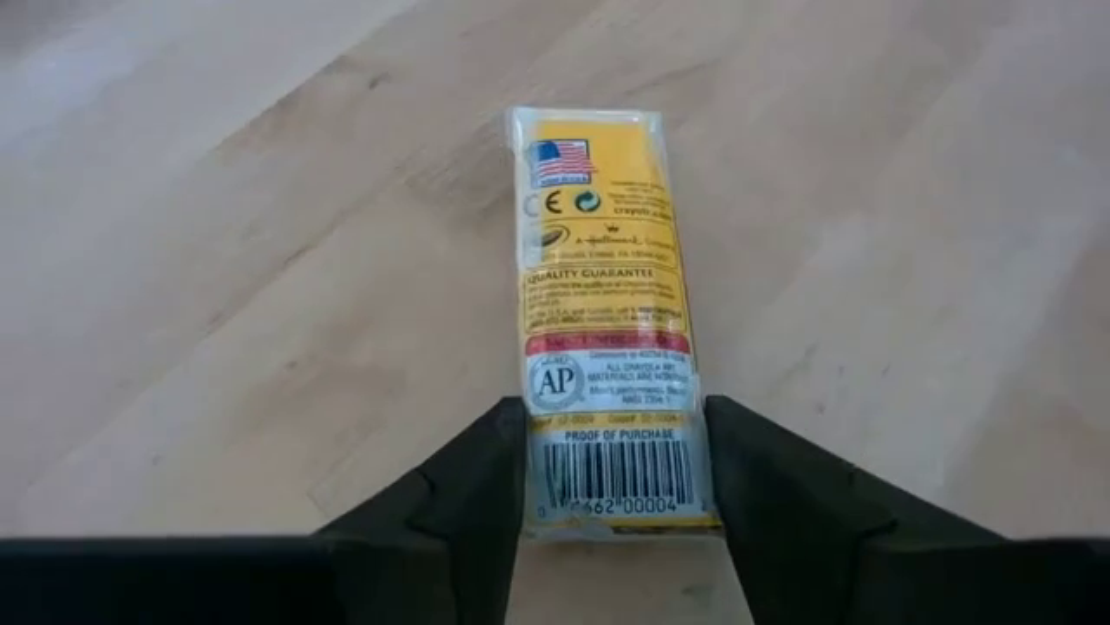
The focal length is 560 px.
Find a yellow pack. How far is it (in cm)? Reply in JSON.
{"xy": [618, 459], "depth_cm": 9.0}
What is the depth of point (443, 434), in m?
0.11
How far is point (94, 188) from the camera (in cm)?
13.9
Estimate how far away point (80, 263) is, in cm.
13.0
